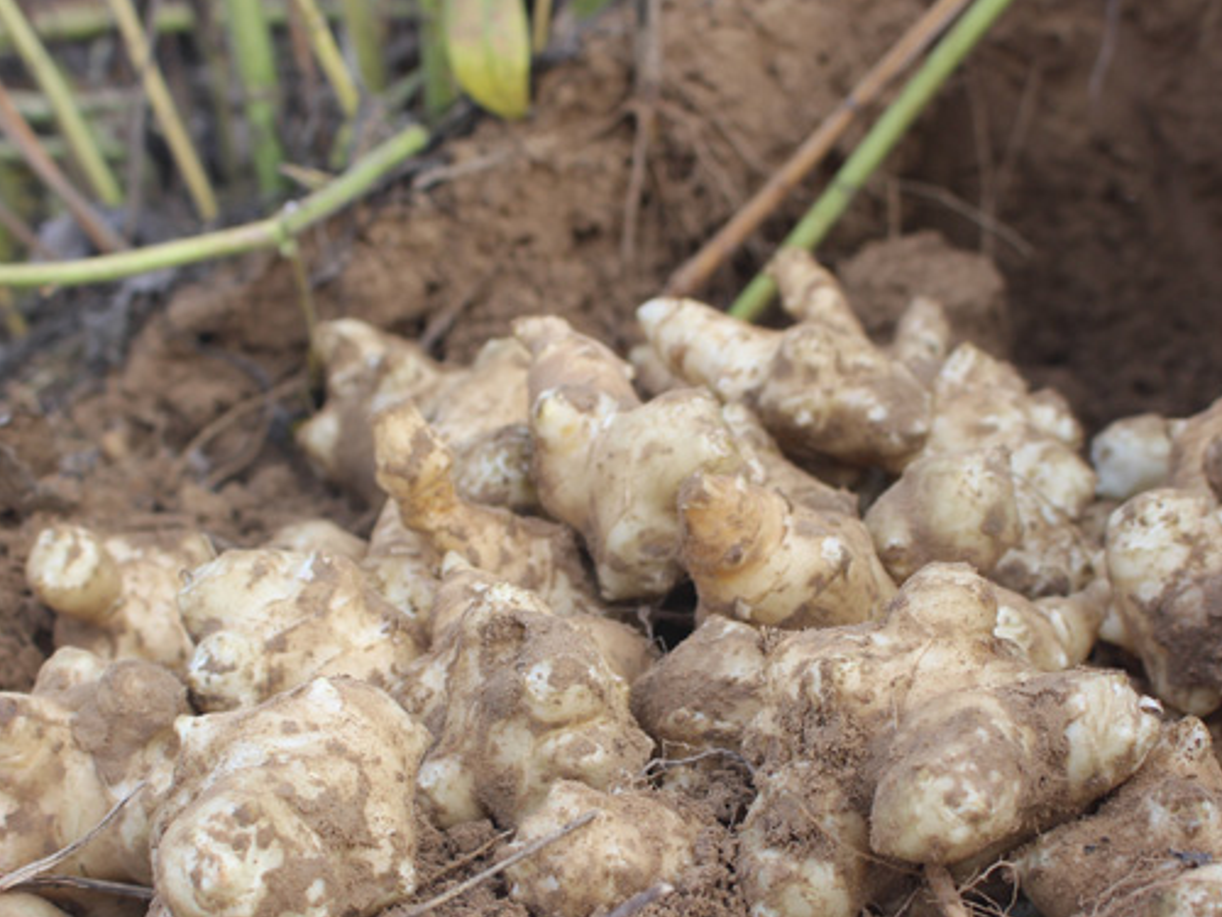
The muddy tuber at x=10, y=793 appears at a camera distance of 41 cm.
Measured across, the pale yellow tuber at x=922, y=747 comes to 6 cm.
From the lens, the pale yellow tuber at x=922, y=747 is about 36 cm away.
